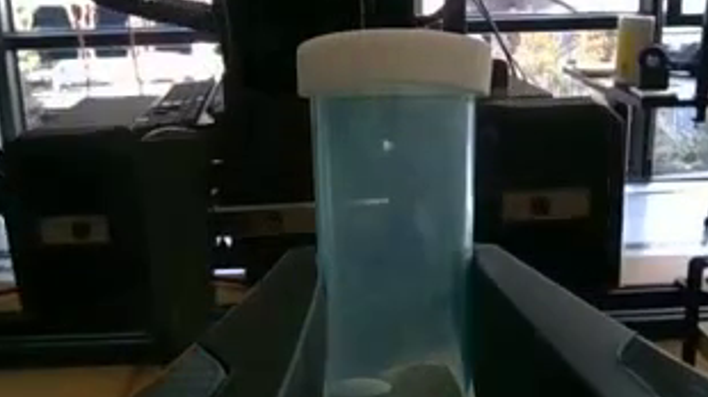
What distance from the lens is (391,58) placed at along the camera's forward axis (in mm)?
92

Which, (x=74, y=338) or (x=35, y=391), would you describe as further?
(x=74, y=338)

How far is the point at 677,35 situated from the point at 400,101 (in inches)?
112.67

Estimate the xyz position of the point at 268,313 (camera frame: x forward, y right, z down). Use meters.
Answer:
(0.083, -0.010, 0.013)

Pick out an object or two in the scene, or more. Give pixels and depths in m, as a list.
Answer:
- teal bottle (389, 288): 0.096 m

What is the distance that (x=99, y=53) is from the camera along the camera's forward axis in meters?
3.395

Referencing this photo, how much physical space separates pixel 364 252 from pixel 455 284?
0.043ft

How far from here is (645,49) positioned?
7.831ft

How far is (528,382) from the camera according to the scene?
0.263ft

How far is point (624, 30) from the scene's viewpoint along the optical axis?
248.6 cm

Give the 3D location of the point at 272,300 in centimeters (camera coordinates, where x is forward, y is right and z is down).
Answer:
(8.7, -0.9, 1.2)

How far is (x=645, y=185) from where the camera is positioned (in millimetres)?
3597

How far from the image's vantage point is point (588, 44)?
3532mm

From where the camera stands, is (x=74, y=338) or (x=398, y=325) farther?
(x=74, y=338)

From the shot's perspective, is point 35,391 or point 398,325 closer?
point 398,325

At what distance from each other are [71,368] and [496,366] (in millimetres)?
604

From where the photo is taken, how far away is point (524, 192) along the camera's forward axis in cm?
24.6
